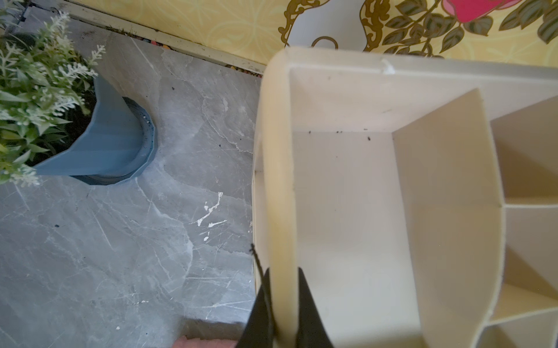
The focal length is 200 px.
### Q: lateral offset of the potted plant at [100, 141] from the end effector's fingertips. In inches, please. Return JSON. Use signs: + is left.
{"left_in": 7.8}

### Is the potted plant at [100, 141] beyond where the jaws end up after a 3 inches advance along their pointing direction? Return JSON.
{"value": true}

